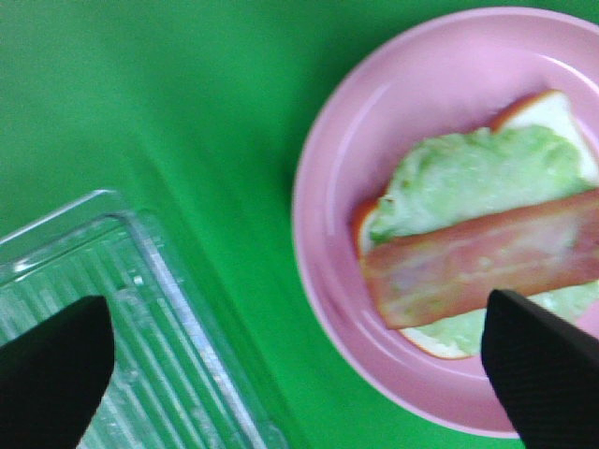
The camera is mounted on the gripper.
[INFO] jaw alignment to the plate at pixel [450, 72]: right 3in, up 2in
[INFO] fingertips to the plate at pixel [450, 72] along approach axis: 6in
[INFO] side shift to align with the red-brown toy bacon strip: right 3in
